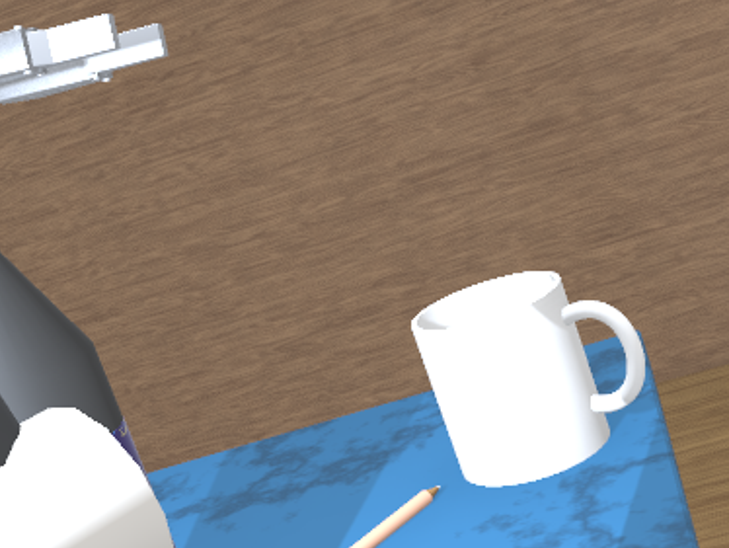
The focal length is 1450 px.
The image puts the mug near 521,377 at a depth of 80 cm.
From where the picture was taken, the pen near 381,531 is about 80 cm away.
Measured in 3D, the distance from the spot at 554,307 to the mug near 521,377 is 4 cm.
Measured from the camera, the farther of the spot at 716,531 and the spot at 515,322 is the spot at 716,531.
